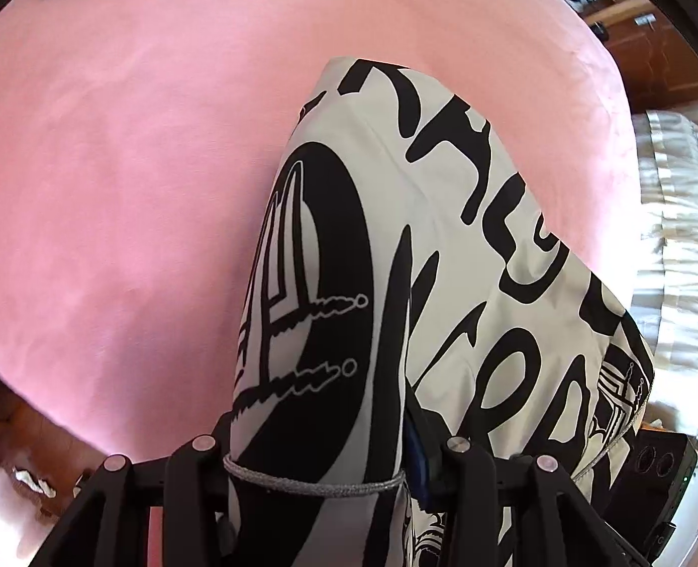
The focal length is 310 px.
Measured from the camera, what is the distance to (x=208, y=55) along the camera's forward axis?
0.174 metres

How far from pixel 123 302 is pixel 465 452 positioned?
0.204 m

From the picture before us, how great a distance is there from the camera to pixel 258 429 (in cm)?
6.5

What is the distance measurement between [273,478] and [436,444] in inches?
1.83

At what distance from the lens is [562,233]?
1.031 feet

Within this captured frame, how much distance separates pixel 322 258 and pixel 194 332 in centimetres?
14.3

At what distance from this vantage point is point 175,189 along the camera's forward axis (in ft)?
0.570

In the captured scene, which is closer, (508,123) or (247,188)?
(247,188)

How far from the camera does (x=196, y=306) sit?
0.596 feet

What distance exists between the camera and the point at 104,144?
0.146 m

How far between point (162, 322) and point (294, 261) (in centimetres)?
14.4

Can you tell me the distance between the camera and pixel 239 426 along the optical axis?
68 mm

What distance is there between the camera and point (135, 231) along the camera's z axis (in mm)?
164

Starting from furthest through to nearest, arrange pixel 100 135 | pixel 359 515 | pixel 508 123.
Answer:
pixel 508 123
pixel 100 135
pixel 359 515

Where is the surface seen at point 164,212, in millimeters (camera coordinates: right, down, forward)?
(-119, -48, 172)

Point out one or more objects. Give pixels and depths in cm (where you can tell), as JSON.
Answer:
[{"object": "pink bed sheet", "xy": [102, 193], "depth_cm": 15.2}, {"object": "white quilt", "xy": [680, 268]}, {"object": "silver cord", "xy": [313, 487]}]

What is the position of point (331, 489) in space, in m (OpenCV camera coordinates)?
(-0.003, 0.047, 0.059)

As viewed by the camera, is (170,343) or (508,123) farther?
(508,123)
